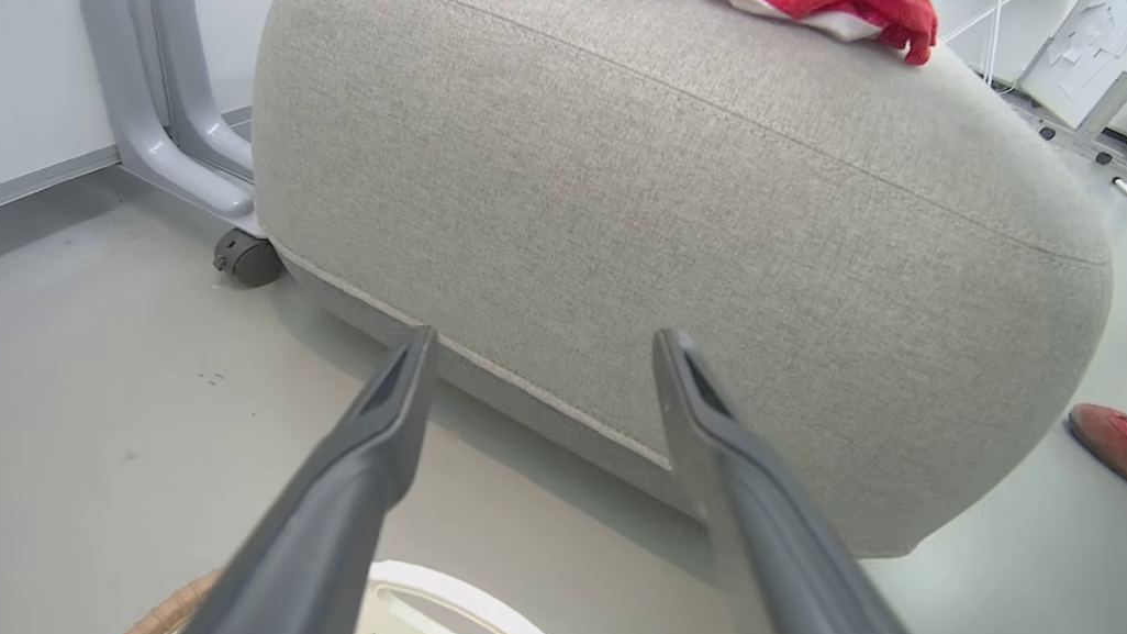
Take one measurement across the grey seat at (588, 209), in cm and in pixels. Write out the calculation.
Physical span ≈ 50.6 cm
Opposite edges: (253, 106), (1087, 363)
Span in the image = √((1087 - 253)² + (363 - 106)²) = 873 px
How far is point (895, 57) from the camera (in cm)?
31.5
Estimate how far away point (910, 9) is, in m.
0.297
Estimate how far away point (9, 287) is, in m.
0.463
